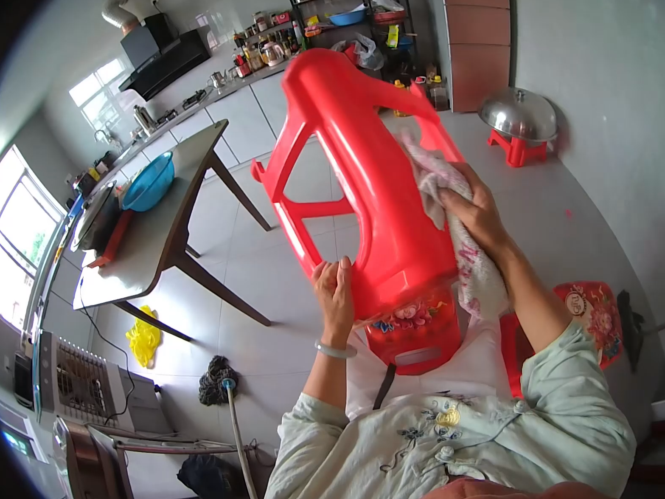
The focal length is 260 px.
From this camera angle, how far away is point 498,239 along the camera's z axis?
0.941 feet

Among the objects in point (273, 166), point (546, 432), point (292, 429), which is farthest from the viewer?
point (273, 166)

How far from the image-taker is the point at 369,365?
2.052 feet

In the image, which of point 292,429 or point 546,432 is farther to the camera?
point 292,429

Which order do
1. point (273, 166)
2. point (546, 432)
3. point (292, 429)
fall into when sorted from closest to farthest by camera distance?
1. point (546, 432)
2. point (292, 429)
3. point (273, 166)

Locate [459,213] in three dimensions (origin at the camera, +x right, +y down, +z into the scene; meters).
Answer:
(0.157, -0.046, 0.300)

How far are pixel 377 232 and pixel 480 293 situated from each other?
0.164 metres

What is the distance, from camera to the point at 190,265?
869 mm

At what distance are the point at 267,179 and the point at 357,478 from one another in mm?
524

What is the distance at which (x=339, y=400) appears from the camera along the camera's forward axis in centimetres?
38.8

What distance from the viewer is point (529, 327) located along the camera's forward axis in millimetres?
298

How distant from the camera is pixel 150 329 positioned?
5.151 ft

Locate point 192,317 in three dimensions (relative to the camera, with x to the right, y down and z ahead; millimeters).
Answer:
(-1087, 505, 1764)

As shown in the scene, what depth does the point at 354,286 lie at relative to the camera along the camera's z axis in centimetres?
38.7

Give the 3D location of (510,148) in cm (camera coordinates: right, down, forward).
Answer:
(117.5, -70.4, 138.6)

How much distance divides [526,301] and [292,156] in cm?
43.9

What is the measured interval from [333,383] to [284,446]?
0.139 meters

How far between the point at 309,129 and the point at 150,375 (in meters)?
1.998

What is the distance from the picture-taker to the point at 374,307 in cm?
38.1

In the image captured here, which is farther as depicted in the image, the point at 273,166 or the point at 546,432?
the point at 273,166

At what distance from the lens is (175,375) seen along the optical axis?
4.717 feet

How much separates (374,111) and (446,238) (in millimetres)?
219
